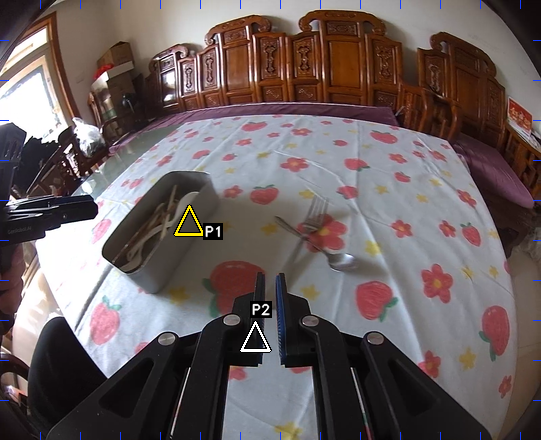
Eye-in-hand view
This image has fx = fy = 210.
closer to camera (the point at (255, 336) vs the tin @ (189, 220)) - the point at (255, 336)
